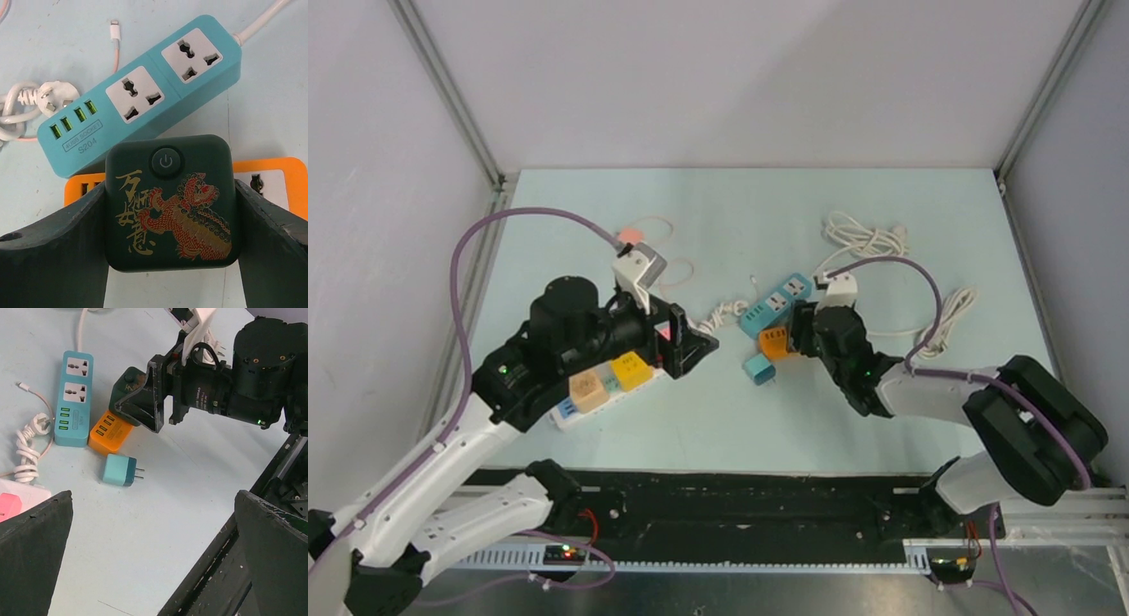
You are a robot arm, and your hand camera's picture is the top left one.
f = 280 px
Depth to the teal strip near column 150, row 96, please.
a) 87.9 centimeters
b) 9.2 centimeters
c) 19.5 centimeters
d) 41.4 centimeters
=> c
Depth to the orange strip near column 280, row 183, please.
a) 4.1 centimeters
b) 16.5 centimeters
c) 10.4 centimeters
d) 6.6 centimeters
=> b
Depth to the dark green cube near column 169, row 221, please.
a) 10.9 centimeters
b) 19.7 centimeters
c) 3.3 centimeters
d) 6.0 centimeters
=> a
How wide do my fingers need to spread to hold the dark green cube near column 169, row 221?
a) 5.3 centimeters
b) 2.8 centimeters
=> a
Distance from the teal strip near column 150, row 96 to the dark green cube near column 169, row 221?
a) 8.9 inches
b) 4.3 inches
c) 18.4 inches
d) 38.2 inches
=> b
